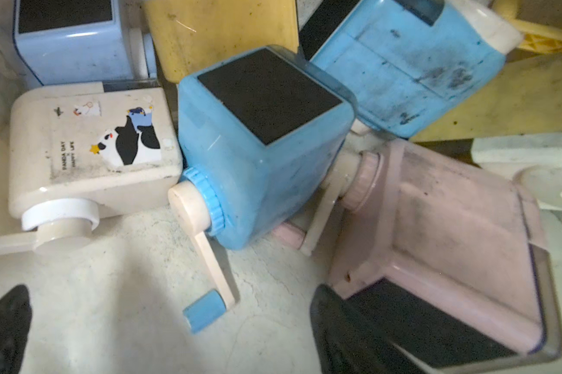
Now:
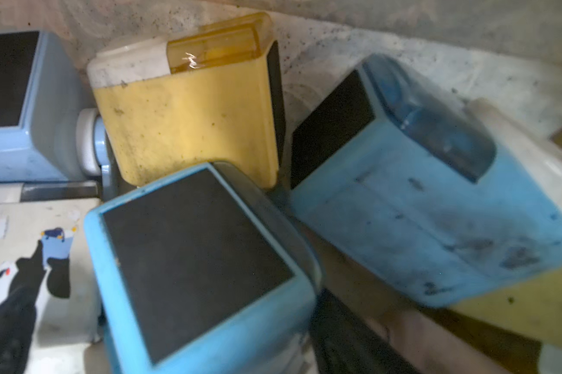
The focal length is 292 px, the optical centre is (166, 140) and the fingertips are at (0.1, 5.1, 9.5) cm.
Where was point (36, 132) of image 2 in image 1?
[122, 27]
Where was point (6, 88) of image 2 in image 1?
out of view
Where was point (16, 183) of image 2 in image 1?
[96, 81]
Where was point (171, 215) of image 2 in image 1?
[249, 74]
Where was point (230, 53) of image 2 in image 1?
out of view
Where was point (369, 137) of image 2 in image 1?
[364, 5]
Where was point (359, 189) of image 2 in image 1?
[357, 46]
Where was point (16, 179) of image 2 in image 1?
[94, 79]
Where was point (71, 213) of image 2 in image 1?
[145, 97]
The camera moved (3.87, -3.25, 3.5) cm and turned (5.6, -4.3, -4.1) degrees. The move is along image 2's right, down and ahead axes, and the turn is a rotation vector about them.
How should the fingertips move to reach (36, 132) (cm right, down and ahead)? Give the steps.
Same point in image 1: (122, 27)
Lens distortion: small
With the camera's turn undone = (122, 27) rotated by (-5.6, 4.3, 4.1) degrees = (152, 57)
Parallax in x = 152 - 36 = 116 px
Pixels from centre = 152 - 166 = -14 px
Depth = (focal length * move right - pixels from centre * move ahead) / parallax = (292 * 3.87 - (-14) * 3.5) / 116 = (1130.04 - (-49)) / 116 = 1179.04 / 116 = 10.2 cm
Right of the camera = (x - centre x) * depth / focal length = (36 - 166) * 10.2 / 292 = -4.5 cm
Down from the camera = (y - centre y) * depth / focal length = (132 - 140) * 10.2 / 292 = -0.3 cm
Offset = (right, down, depth) - fingertips = (-4.5, -0.3, 10.2) - (0.1, 5.1, 9.5) = (-4.6, -5.4, 0.7) cm
If I closed now, would that point be between the fingertips? no
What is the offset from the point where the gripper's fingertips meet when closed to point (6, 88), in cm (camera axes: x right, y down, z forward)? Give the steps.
Same point in image 1: out of view, so can't triangulate
Depth ≈ 10.5 cm
Right of the camera ≈ -5.8 cm
Down from the camera ≈ -1.7 cm
Offset = (right, down, depth) - fingertips = (-5.8, -1.7, 10.5) - (0.1, 5.1, 9.5) = (-5.9, -6.8, 1.0) cm
If I closed now, would that point be between the fingertips? no
